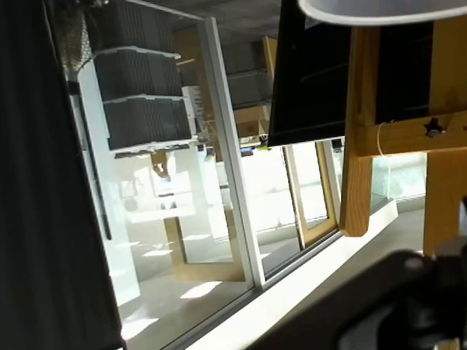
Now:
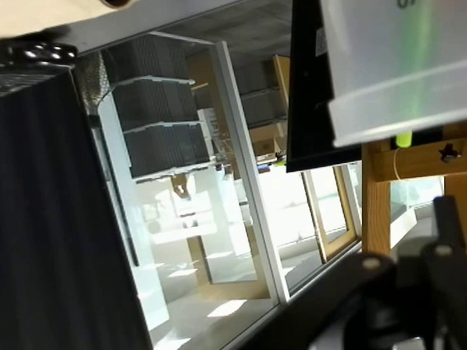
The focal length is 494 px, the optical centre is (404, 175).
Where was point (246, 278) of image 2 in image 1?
[222, 261]
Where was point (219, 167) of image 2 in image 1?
[201, 148]
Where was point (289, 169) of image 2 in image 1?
[271, 144]
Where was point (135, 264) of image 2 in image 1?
[108, 240]
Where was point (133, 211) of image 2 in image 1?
[109, 185]
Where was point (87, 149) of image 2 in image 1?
[63, 113]
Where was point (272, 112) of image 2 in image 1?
[258, 94]
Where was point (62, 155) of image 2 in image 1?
[36, 118]
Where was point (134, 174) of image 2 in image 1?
[112, 146]
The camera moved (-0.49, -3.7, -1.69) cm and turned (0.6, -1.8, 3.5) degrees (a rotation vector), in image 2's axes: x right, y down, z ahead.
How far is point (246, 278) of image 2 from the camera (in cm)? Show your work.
Same point in image 1: (222, 261)
Lens distortion: small
Without the rotation = (222, 261) rotated by (-0.6, 1.8, -3.5) degrees = (245, 276)
Parallax in y = 276 - 278 = -2 px, too small to triangulate
Depth ~ 430.1 cm
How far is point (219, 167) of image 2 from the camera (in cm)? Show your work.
Same point in image 1: (201, 148)
Lens distortion: small
Without the rotation = (201, 148) rotated by (-0.6, 1.8, -3.5) degrees = (218, 165)
Parallax in y = 165 - 167 = -2 px, too small to triangulate
Depth ~ 422.6 cm
